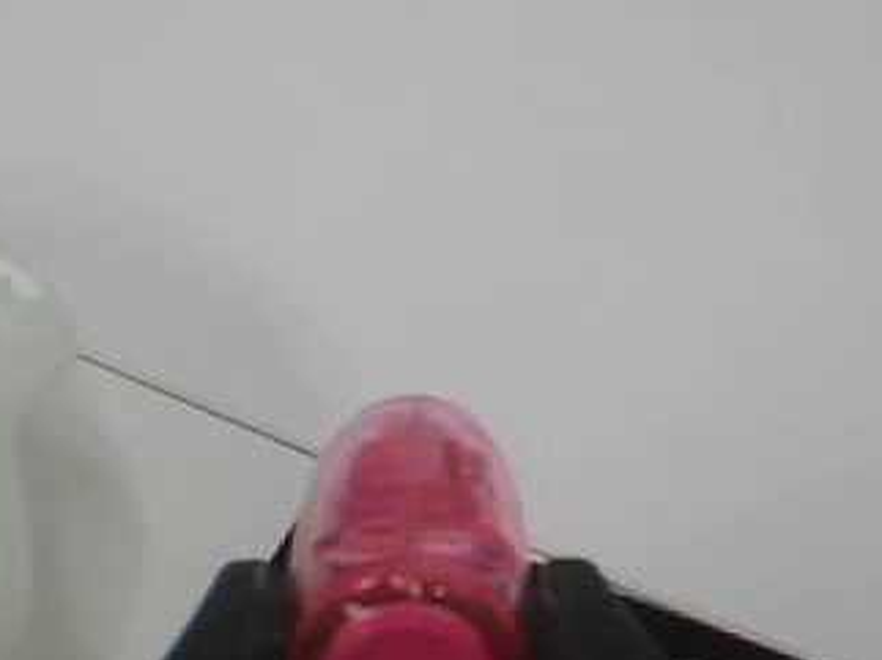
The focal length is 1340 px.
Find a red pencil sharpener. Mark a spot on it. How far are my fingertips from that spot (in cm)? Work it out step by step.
Where the fingertips would meet: at (397, 599), depth ≈ 12.1 cm
Red pencil sharpener: at (406, 658), depth ≈ 10.0 cm
Forward = object depth - fingertip depth = 10.0 - 12.1 = -2.1 cm
Right of the fingertips ≈ 0.1 cm
Down from the fingertips ≈ 0.0 cm
Total distance = √(forward² + right² + down²) = √((-2.1)² + 0.1² + 0.0²) = 2.1 cm
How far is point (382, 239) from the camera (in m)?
0.37
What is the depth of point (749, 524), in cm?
30.0
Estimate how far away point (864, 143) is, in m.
0.41
